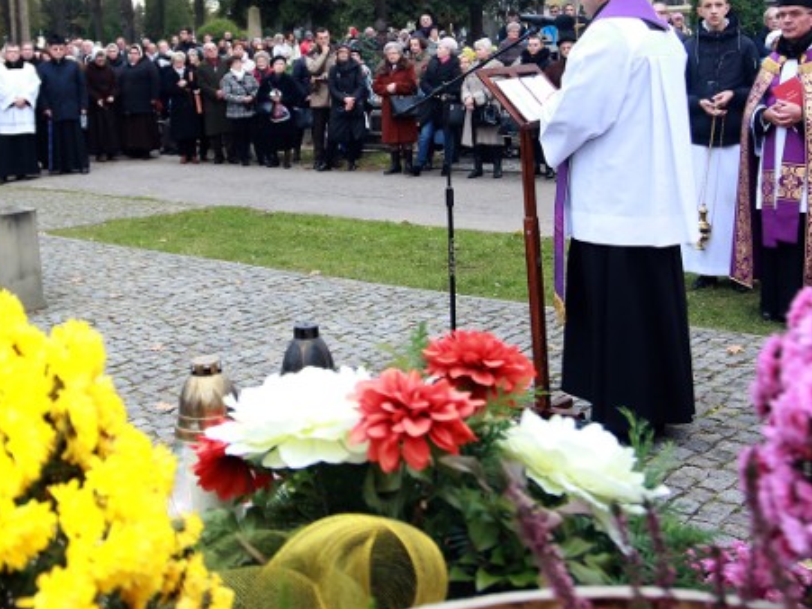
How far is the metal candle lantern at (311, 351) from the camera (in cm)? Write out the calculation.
Edges: (281, 365), (335, 365)
True span ≈ 18.1 cm
Apparent span = 335 − 281 = 54 px
Focal length ≈ 1210 px
Depth = focal length × true span ÷ apparent span = 1210 × 18.1 ÷ 54 = 405.6 cm
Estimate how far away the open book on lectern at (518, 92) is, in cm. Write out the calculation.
Edges: (487, 67), (536, 125)
True span ≈ 34.2 cm
Apparent span = √((536 − 487)² + (125 − 67)²) = 76 px
Depth = focal length × true span ÷ apparent span = 1210 × 34.2 ÷ 76 = 544.5 cm
